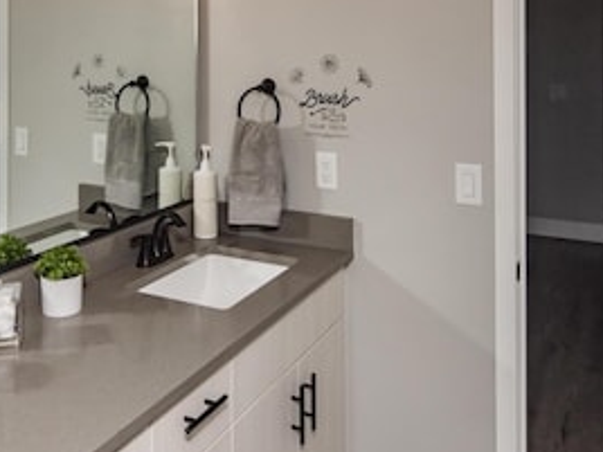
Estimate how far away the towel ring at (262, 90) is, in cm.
242.3
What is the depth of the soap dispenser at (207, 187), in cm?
239.1
